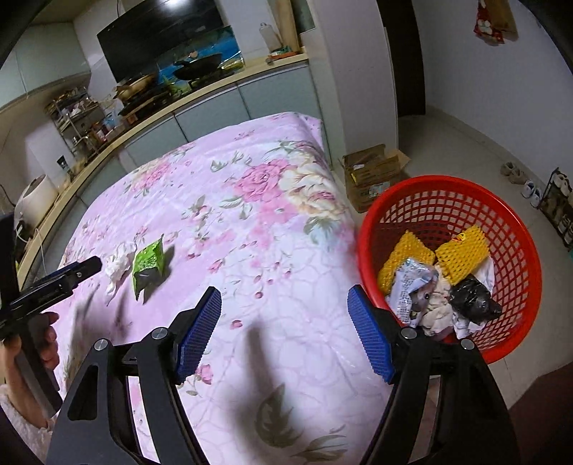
depth to the cardboard box at <374, 175> ... 95 cm
the surface at <364, 222> depth value ... 20 cm
distance from the surface at <408, 356> to the cardboard box at <374, 175> ... 102 cm
camera depth of the surface at <199, 151> ... 40 cm
distance from the surface at <193, 171> to the surface at <466, 310> ... 45 cm
the surface at <466, 310> distance to camera ... 17 cm
the surface at <408, 356> distance from viewpoint ... 6 cm
